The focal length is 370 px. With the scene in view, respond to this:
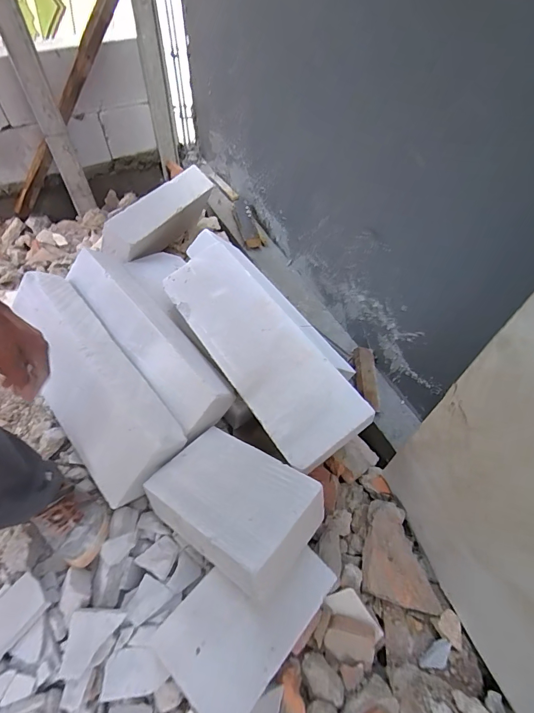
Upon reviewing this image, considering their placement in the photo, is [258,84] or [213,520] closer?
[213,520]

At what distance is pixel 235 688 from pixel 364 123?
1.039 meters

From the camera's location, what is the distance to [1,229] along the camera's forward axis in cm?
149.0

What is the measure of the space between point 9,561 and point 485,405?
3.166ft

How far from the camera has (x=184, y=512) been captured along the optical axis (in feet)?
2.181

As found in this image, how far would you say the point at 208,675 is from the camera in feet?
1.904

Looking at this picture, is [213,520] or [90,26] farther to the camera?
[90,26]

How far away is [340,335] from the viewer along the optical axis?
1.174 m

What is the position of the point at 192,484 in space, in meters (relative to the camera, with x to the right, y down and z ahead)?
(-0.146, 0.252, 0.718)

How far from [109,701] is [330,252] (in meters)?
1.139

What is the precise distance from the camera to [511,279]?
2.284 ft

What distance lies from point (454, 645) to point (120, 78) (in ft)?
6.731

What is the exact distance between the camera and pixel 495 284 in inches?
28.53

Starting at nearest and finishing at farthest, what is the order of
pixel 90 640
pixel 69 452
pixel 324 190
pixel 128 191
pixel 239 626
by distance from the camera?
1. pixel 239 626
2. pixel 90 640
3. pixel 69 452
4. pixel 324 190
5. pixel 128 191

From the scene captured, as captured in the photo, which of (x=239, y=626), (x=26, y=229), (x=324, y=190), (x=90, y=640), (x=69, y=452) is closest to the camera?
(x=239, y=626)

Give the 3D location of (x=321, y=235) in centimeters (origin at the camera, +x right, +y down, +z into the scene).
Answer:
(17.0, -37.3, 112.9)

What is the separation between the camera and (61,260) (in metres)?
1.352

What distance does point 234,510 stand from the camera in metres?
0.654

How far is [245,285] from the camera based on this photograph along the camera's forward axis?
3.077 ft

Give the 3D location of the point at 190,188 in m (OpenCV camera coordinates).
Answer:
(-0.259, -0.567, 1.239)

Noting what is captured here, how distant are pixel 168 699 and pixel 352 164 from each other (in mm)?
1162

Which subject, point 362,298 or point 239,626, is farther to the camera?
point 362,298

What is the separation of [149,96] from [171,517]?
1602mm
